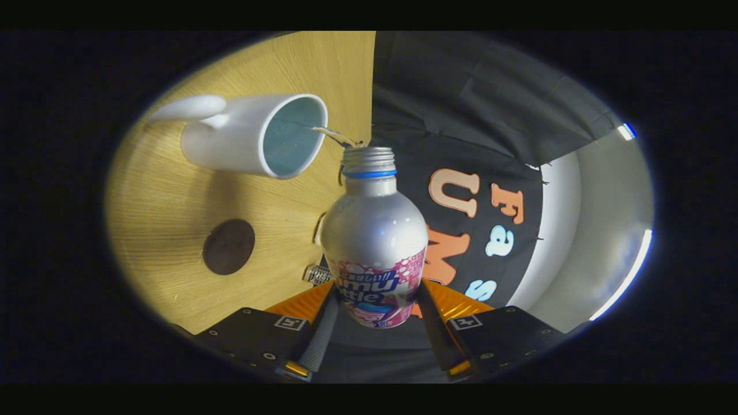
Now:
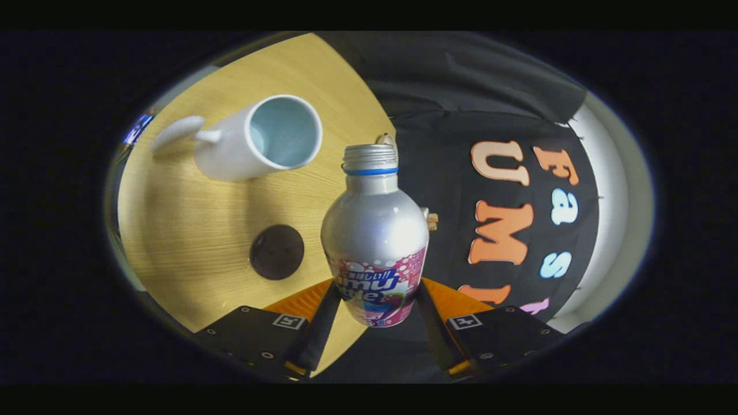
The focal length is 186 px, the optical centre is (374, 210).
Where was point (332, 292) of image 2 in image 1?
on the gripper
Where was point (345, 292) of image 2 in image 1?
on the gripper
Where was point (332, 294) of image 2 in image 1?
on the gripper
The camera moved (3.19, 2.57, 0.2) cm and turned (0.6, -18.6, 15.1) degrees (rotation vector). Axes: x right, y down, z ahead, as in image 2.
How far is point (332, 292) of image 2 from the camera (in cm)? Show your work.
In image 1: it moves with the camera, so can't triangulate
Depth ≈ 12.0 cm
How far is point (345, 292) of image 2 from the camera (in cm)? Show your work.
In image 1: it moves with the camera, so can't triangulate
Depth ≈ 11.4 cm
